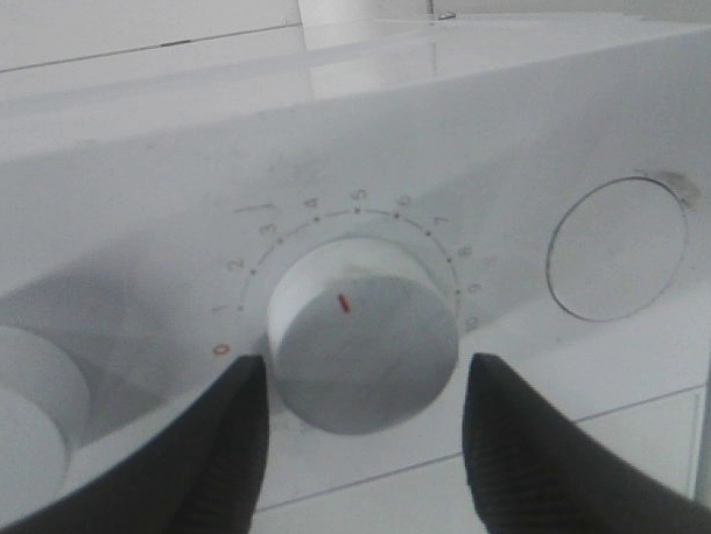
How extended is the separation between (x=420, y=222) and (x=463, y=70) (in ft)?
0.103

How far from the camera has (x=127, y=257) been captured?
0.364ft

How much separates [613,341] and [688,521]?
82 millimetres

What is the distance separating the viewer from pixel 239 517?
104 mm

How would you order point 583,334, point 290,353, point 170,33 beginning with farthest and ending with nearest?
point 170,33 > point 583,334 > point 290,353

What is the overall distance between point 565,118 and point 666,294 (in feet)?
0.178

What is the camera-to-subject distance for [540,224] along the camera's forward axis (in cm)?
12.6

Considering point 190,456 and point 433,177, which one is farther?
point 433,177

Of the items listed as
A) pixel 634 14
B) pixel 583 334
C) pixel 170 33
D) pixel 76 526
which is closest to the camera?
pixel 76 526

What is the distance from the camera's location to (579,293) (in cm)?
13.6

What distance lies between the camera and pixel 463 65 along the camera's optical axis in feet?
0.400

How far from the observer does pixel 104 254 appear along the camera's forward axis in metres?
0.110

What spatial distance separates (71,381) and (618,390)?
0.127 m

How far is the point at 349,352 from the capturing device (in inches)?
4.33

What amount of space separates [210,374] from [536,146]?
83 millimetres

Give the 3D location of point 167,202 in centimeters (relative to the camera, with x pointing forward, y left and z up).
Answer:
(10.9, 3.5, 1.2)

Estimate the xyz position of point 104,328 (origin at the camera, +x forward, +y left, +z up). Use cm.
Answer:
(11.5, 4.9, -1.2)

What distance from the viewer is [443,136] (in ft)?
0.376

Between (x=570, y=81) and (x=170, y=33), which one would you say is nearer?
(x=570, y=81)

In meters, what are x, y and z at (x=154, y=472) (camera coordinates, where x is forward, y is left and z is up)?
(0.076, 0.026, -0.026)

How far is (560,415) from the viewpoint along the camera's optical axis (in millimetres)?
95

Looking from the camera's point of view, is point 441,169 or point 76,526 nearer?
point 76,526

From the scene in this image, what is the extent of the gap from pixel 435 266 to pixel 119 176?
6.5cm
